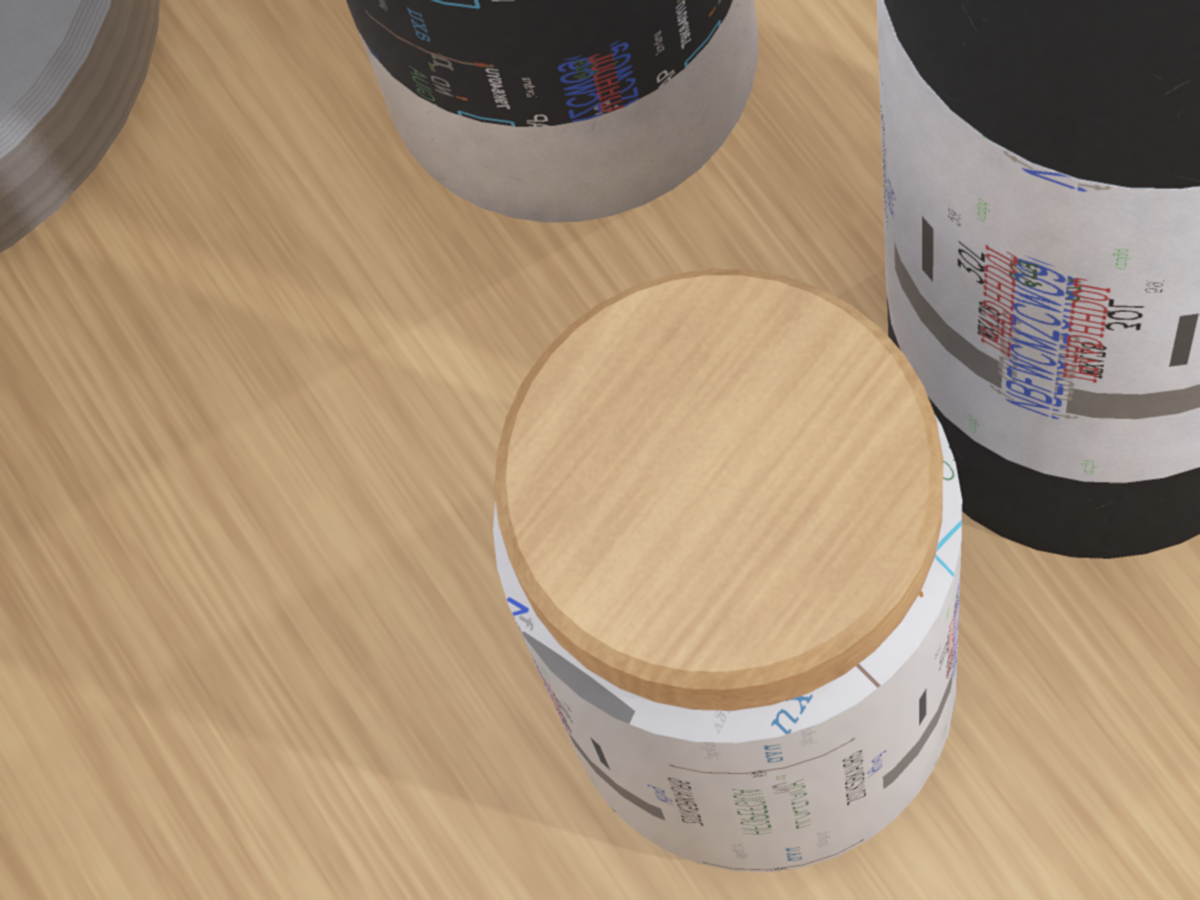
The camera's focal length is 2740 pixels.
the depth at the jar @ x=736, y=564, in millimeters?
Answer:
386mm
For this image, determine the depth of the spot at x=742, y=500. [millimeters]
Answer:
389mm
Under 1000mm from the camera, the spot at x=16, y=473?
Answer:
yes
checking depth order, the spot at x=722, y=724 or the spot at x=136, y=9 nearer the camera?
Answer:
the spot at x=722, y=724
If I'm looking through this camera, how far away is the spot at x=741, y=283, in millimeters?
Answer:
402mm
